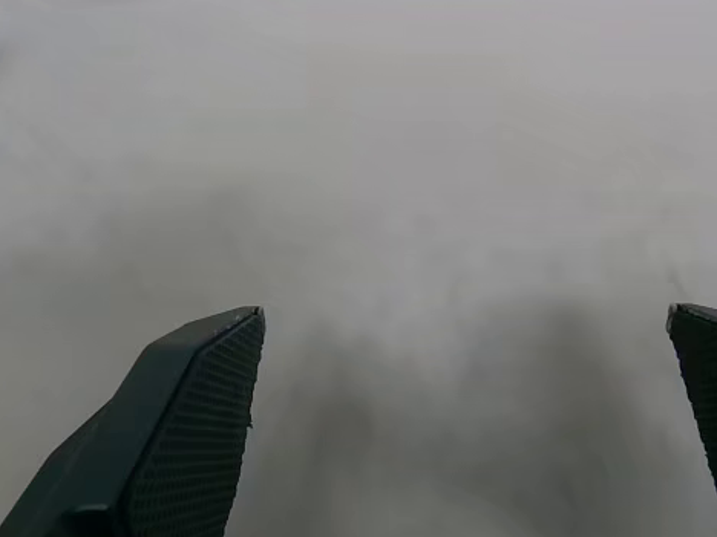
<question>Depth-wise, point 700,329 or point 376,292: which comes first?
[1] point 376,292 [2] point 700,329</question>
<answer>[2] point 700,329</answer>
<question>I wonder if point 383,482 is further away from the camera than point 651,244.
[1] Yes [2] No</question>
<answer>[2] No</answer>
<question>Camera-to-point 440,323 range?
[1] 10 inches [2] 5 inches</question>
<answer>[2] 5 inches</answer>
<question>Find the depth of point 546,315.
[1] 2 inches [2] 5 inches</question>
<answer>[2] 5 inches</answer>
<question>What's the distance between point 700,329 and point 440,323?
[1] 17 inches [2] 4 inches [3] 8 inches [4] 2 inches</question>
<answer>[4] 2 inches</answer>
